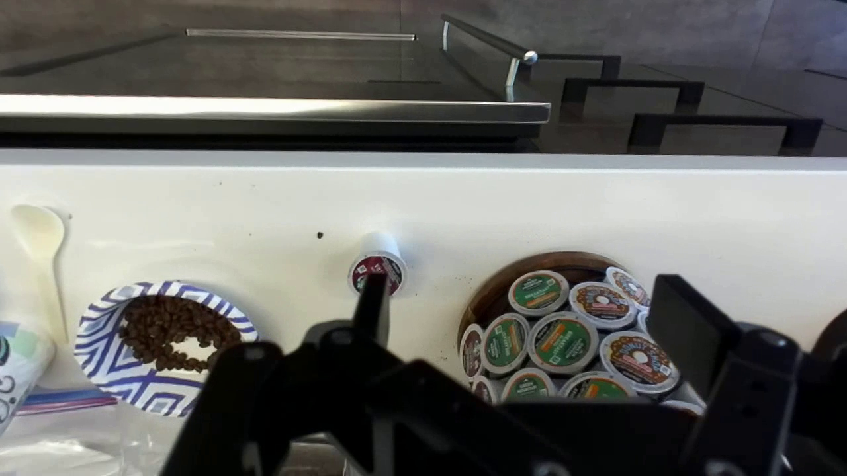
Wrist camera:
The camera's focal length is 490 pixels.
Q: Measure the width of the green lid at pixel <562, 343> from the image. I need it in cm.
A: 4.9 cm.
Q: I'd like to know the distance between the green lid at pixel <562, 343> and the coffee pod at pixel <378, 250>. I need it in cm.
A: 15.4 cm.
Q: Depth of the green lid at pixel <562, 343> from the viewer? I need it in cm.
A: 34.6 cm.
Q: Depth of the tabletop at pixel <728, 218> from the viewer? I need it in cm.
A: 44.4 cm.
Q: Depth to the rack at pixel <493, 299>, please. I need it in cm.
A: 43.9 cm.
